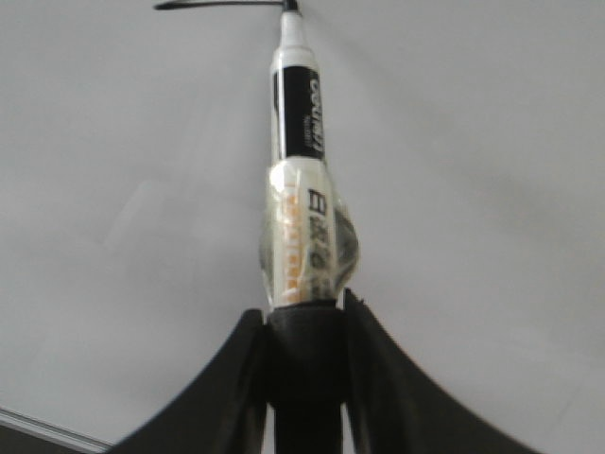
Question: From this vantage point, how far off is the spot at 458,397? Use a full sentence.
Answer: The distance from the camera to the spot at 458,397 is 217 mm.

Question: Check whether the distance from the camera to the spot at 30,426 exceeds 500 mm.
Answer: No.

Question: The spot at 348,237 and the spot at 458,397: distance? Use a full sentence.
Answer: The spot at 348,237 and the spot at 458,397 sit about 135 mm from each other.

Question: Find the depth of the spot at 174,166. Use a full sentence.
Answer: By my estimate, the spot at 174,166 is 193 mm from the camera.

